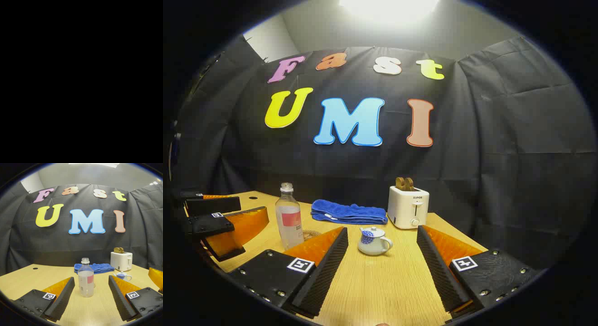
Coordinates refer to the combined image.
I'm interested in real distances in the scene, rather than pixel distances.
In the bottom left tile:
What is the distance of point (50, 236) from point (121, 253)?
74.6 cm

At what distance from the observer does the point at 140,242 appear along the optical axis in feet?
2.23

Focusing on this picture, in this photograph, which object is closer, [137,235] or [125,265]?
[125,265]

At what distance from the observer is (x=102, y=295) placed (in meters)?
0.25

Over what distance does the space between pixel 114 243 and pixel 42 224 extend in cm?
87.1

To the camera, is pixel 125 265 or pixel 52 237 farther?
pixel 52 237

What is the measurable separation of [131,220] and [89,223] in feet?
1.80

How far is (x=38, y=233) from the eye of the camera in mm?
773

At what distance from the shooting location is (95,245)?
72.1 cm

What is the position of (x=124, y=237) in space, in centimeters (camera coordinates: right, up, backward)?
(48.2, 9.2, -70.3)

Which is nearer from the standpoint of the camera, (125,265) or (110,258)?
(125,265)

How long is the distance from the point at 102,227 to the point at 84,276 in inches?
24.63

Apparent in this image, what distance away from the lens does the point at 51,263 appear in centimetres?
74.5

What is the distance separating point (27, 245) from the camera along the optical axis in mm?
778

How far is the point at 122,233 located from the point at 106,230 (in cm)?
18.4

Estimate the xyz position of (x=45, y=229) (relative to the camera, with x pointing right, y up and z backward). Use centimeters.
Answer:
(-43.2, 20.5, -76.9)

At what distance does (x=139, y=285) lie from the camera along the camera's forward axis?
242 millimetres

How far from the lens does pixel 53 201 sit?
0.79 meters

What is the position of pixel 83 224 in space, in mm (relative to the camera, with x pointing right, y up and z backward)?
(14, 241, -740)

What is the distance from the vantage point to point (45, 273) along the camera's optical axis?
0.52 m

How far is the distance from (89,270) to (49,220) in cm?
78.1
